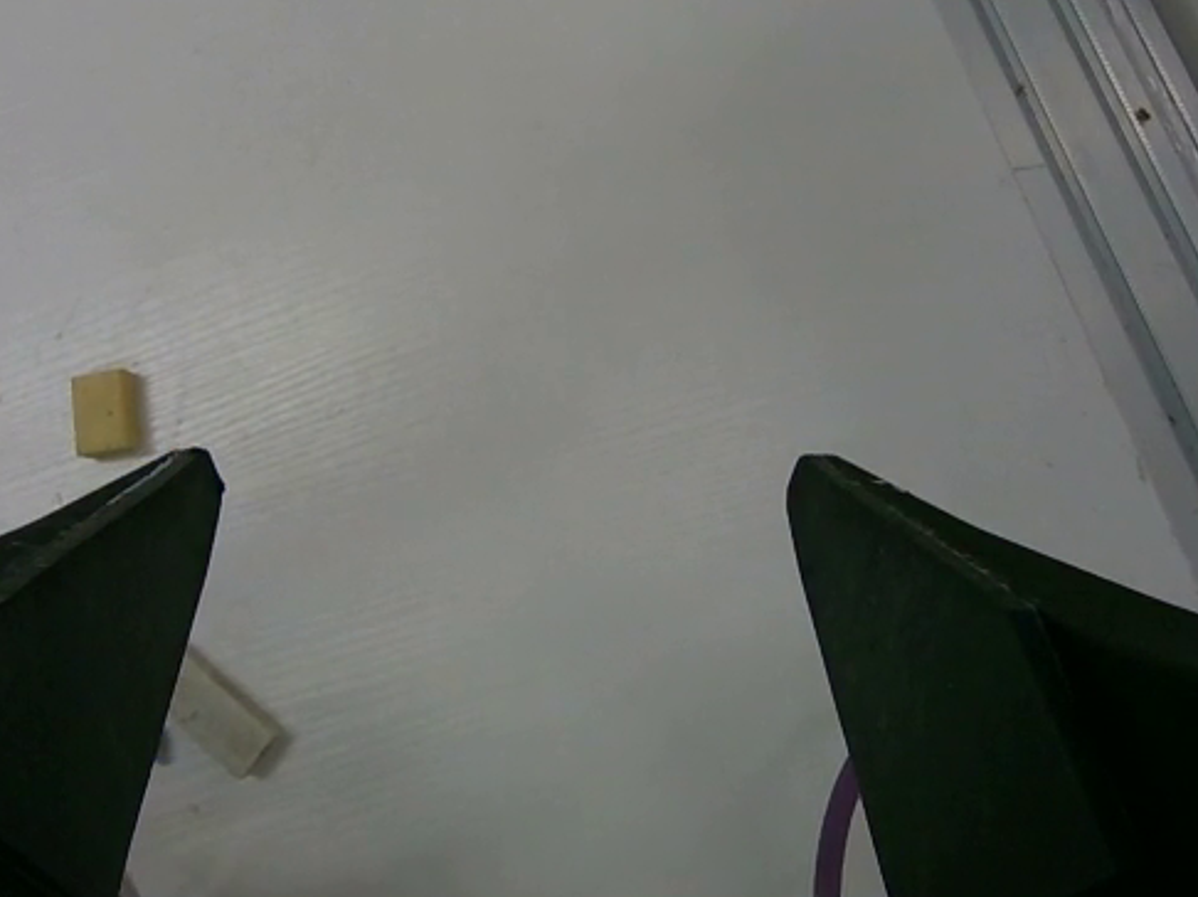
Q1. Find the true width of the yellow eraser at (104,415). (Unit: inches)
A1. 1.1 in

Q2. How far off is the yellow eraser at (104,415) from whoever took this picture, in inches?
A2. 15.0 in

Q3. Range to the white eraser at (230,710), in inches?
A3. 13.8 in

